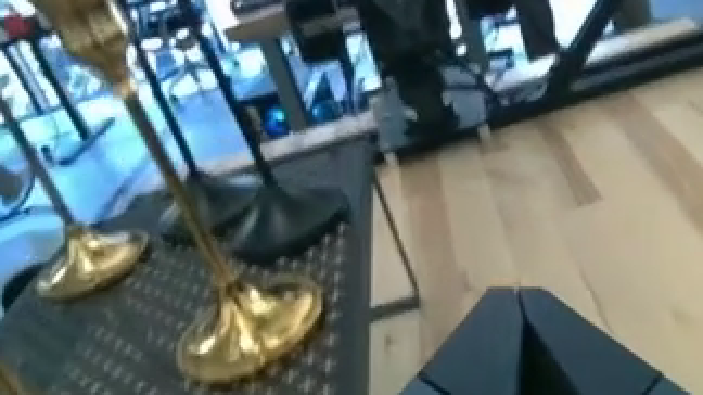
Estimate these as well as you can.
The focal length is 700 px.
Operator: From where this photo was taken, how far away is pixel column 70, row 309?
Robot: 16 inches from the camera.
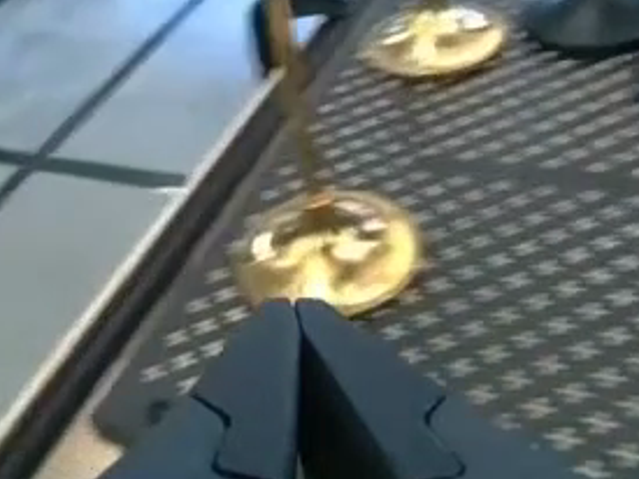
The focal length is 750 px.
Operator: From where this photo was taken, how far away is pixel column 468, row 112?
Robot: 13 inches from the camera.
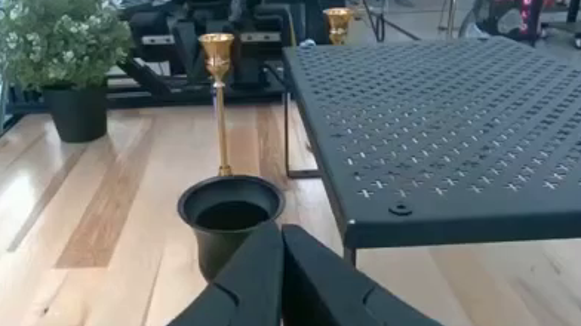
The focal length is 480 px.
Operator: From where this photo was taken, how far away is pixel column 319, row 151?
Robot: 10 inches from the camera.
